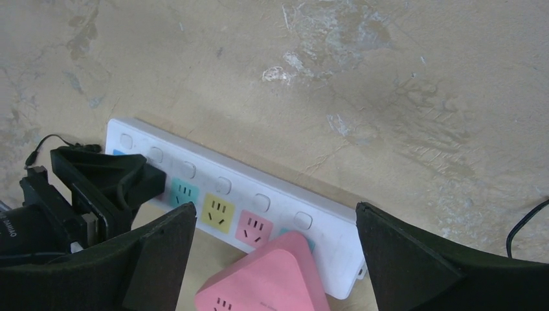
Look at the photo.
Operator: What depth does the camera see the spot at pixel 454,172 at?
1) 8.1 cm 2) 13.7 cm 3) 23.0 cm
Robot: 3) 23.0 cm
Operator: What's the z-distance of the spot at pixel 504,133 from the camera?
1) 12.4 cm 2) 64.2 cm 3) 37.0 cm 4) 21.4 cm
Robot: 4) 21.4 cm
Operator: Tell me the distance between the spot at pixel 335,105 and the spot at pixel 504,133.
1) 13.2 cm 2) 7.9 cm
Robot: 1) 13.2 cm
Operator: What distance separates the spot at pixel 140,177 from the spot at pixel 454,172?
1) 8.0 cm 2) 28.2 cm 3) 15.0 cm
Robot: 2) 28.2 cm
Operator: Distance of the spot at pixel 403,97 from the lens?
1) 95.1 cm 2) 47.1 cm 3) 11.6 cm 4) 23.3 cm
Robot: 4) 23.3 cm
